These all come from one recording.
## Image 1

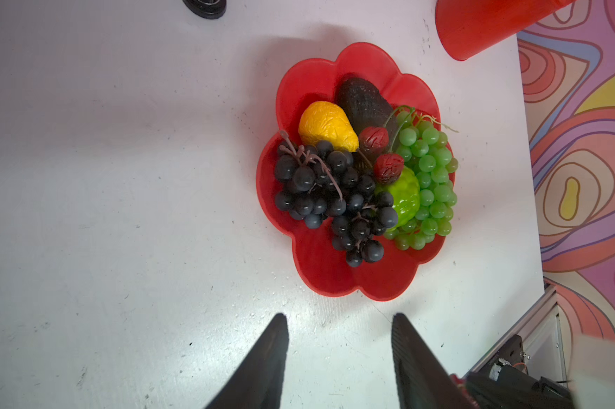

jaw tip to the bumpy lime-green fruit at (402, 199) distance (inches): 6.6
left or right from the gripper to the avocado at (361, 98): right
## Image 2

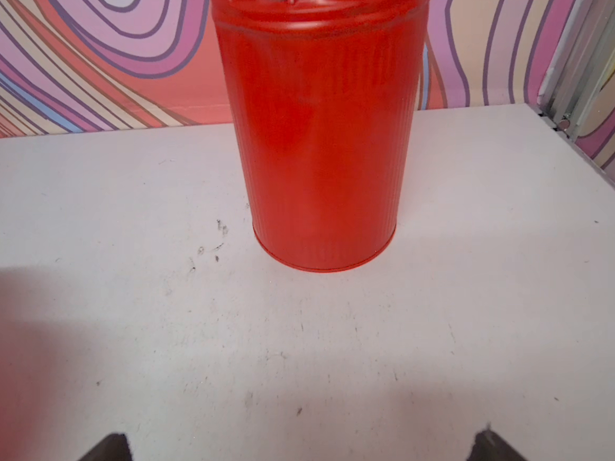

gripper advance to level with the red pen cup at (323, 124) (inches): 4.2
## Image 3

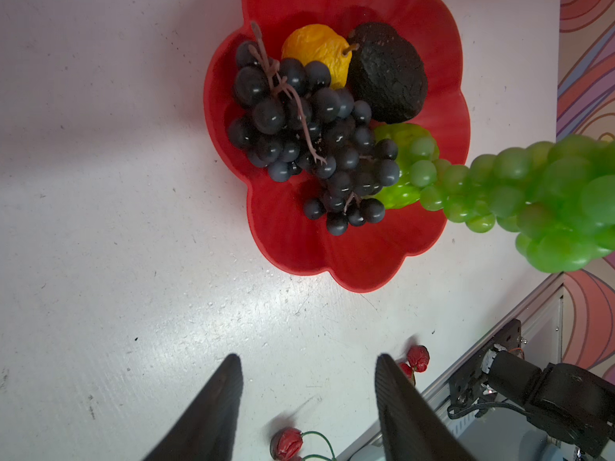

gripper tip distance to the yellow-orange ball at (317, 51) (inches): 7.0
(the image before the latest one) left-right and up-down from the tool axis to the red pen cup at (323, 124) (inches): right: 0.5, then up: 2.4
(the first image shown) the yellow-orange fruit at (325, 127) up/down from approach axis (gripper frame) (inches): up: 1.7
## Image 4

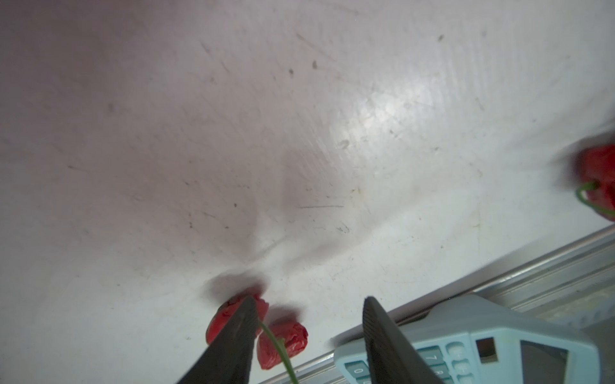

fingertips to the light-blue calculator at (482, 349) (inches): right: 4.4, then down: 2.3, then forward: 0.6
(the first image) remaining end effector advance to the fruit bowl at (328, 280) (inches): 4.3
